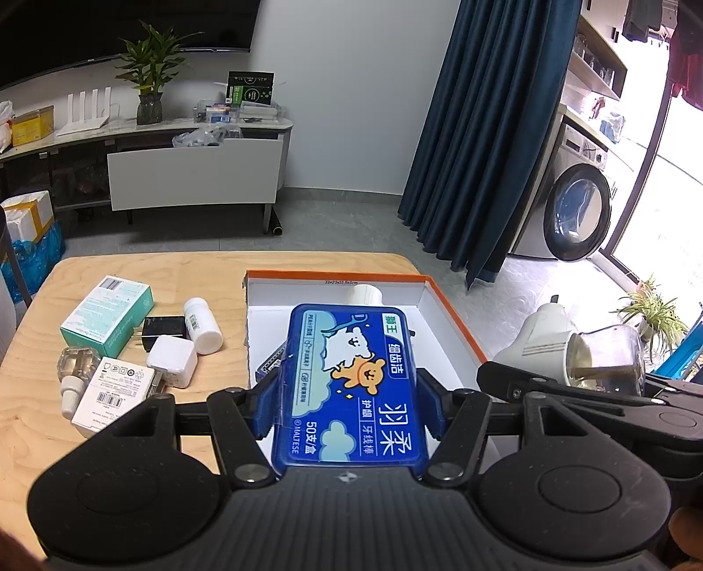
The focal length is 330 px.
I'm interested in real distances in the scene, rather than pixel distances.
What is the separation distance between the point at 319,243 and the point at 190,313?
1.03m

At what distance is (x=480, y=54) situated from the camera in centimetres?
98.7

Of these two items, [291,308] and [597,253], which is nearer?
[291,308]

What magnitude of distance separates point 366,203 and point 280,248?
0.71 m

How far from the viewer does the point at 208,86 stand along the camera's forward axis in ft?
3.58

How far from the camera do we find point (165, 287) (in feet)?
1.20

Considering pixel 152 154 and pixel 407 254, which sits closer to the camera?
pixel 152 154

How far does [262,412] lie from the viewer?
10.4 cm

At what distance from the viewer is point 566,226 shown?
1344 millimetres

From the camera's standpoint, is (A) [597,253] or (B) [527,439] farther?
(A) [597,253]

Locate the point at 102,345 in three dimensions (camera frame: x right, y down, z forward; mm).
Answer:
(-234, 43, 243)

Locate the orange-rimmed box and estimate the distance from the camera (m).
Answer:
(453,316), 0.363 m

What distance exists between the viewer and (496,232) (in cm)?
108.6

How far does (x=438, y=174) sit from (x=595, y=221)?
876 mm

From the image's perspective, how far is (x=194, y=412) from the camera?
0.09 metres

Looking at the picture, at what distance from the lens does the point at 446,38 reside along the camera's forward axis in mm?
1174

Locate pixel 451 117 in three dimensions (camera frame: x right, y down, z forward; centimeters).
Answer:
(43.5, -79.4, 122.2)

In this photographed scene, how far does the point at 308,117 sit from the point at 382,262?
3.814 feet
